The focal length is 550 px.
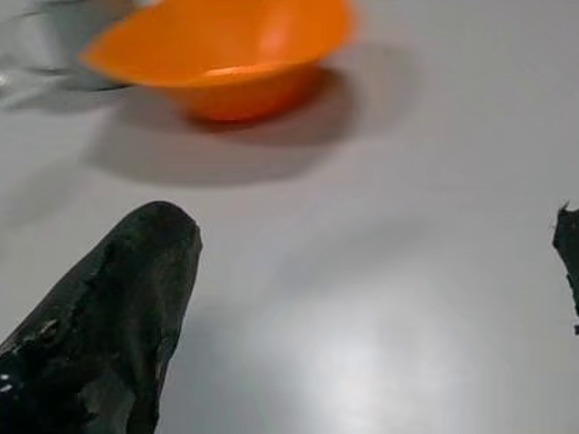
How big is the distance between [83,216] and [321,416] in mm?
192

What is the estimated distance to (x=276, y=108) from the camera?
1.283 ft

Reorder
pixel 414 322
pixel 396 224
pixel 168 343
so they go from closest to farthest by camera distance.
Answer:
pixel 168 343
pixel 414 322
pixel 396 224

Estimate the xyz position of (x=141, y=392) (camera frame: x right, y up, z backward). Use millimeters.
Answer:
(-19, -23, -77)

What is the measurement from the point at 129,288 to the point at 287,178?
10.25 inches

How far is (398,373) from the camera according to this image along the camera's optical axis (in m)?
0.220

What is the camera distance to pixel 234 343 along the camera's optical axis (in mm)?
244

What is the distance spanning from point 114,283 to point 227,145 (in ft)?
0.992

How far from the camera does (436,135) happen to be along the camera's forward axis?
13.66 inches

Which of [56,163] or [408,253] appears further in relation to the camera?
[56,163]

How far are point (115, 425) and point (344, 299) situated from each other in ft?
0.619

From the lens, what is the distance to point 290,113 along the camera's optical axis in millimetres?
392

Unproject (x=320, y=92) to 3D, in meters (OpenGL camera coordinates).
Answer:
(0.023, 0.094, -0.411)

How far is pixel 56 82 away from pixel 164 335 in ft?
1.491

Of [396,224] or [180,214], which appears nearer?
[180,214]

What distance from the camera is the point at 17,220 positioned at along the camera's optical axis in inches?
13.21

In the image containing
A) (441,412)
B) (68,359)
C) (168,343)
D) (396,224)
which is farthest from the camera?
(396,224)

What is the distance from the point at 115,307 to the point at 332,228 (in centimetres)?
22.4

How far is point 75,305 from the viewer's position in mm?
69

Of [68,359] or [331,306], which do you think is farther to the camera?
[331,306]

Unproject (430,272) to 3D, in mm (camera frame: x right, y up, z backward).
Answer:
(67, -26, -257)

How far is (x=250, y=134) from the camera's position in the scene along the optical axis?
378mm

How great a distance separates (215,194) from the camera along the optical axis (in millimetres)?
332
